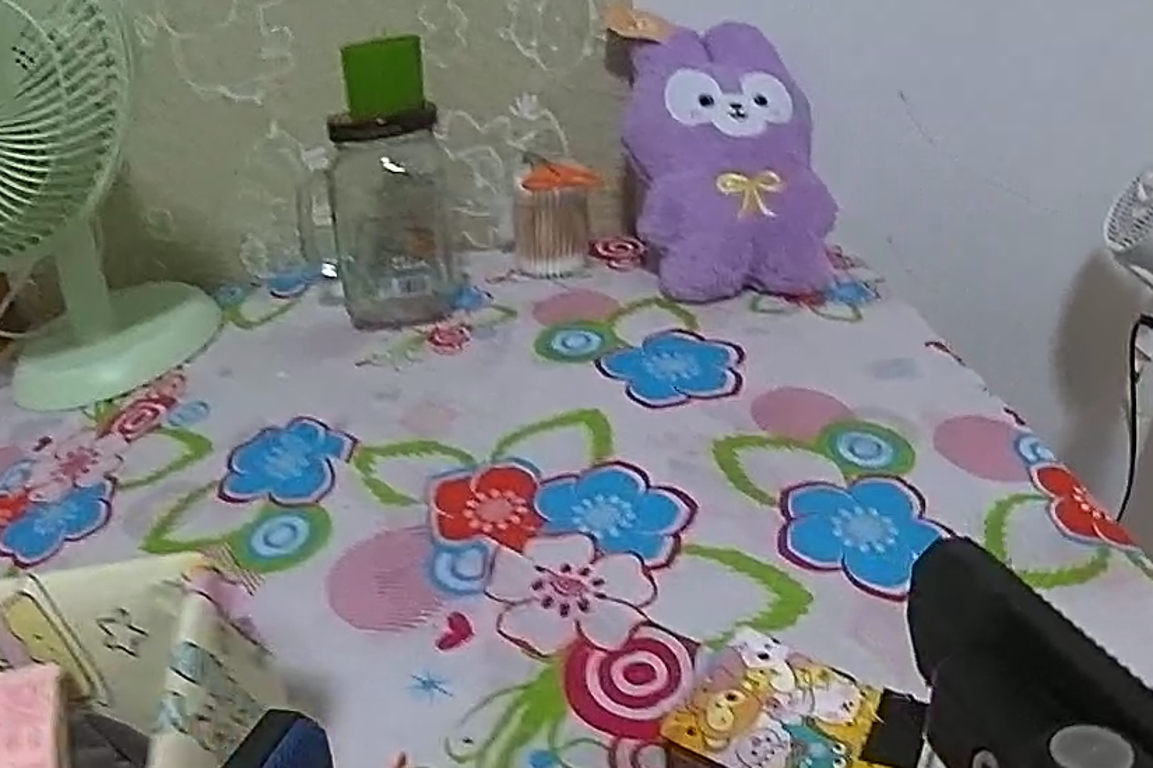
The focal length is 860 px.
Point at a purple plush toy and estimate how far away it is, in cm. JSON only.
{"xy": [740, 205], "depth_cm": 55.0}
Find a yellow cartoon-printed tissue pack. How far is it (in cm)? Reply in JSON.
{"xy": [786, 735], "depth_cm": 24.8}
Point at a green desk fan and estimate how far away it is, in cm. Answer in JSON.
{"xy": [25, 87], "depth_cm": 32.9}
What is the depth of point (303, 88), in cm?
56.8
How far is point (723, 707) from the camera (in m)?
0.256
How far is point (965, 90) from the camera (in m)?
0.678
